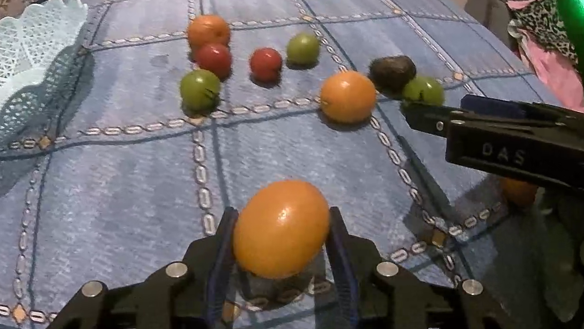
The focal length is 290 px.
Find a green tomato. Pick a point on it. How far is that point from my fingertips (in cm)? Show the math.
Where the fingertips would meet: at (278, 218), depth ≈ 13.1 cm
Green tomato: at (200, 85), depth ≈ 18.9 cm
Forward = object depth - fingertip depth = 18.9 - 13.1 = 5.8 cm
Right of the fingertips ≈ -5.3 cm
Down from the fingertips ≈ -7.5 cm
Distance = sqrt(forward^2 + right^2 + down^2) = sqrt(5.8^2 + (-5.3)^2 + (-7.5)^2) = 10.9 cm
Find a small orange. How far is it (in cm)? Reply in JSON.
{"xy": [348, 93], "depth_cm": 18.7}
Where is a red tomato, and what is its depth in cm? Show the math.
Position in the image: (265, 63)
Edge pixels: (249, 65), (281, 65)
Size in pixels = 281 - 249 = 32 px
Physical size ≈ 2.5 cm
Depth = focal length * physical size / size in pixels = 290 * 2.5 / 32 = 22.7 cm
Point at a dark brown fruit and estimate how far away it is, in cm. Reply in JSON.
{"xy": [390, 74], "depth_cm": 22.0}
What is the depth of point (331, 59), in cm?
25.5
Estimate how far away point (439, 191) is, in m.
0.171
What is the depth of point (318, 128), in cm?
20.0
